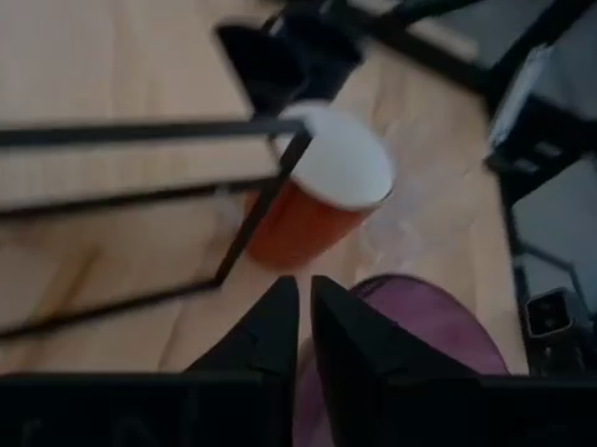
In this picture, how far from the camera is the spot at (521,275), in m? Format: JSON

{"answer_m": 0.489}

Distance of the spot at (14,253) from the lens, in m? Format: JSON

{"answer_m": 0.276}

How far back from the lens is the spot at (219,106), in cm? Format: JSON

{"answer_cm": 21.6}

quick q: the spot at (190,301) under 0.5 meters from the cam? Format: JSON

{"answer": true}

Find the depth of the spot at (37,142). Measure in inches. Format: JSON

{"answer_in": 5.0}

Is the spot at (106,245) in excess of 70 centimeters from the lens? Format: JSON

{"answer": false}

